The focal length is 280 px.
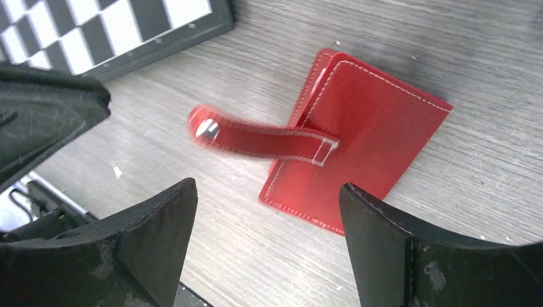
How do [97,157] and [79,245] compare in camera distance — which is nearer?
[79,245]

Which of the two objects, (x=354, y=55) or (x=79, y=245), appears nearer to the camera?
(x=79, y=245)

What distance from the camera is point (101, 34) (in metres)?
0.233

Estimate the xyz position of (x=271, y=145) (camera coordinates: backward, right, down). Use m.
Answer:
(-0.136, -0.001, -0.004)

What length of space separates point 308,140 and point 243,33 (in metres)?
0.100

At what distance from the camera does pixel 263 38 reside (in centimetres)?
19.1

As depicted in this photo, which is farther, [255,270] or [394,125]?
[255,270]

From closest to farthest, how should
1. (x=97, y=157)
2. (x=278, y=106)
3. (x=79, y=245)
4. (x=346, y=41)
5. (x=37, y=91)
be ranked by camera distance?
1. (x=79, y=245)
2. (x=37, y=91)
3. (x=346, y=41)
4. (x=278, y=106)
5. (x=97, y=157)

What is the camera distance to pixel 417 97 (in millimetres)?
140

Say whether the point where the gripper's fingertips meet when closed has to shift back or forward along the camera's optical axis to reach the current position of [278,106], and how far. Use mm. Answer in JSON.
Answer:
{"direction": "forward", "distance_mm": 52}

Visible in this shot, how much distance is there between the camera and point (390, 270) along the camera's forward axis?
8.4cm

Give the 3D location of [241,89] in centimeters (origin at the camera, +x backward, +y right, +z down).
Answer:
(-21.1, -2.4, -4.9)

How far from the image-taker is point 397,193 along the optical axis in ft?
0.597

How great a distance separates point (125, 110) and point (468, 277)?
0.303m

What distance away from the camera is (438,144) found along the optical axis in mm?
162

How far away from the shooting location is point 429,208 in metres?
0.176

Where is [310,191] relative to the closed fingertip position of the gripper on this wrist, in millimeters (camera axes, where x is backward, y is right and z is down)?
(-24, 26, 7)

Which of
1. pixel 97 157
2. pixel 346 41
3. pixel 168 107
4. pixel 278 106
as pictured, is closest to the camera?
pixel 346 41

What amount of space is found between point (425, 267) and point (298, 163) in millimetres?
104

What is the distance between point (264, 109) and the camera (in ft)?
0.681

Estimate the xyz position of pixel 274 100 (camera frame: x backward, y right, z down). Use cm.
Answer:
(-20.2, 0.1, -3.9)

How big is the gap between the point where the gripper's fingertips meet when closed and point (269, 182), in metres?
0.025

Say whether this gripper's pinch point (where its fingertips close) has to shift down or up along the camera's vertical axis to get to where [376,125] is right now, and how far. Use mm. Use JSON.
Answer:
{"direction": "up", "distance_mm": 33}

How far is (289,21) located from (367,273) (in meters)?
0.154

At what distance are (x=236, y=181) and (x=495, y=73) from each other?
19.0 cm

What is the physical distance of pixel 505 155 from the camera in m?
0.149

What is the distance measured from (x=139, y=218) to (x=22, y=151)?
0.292ft
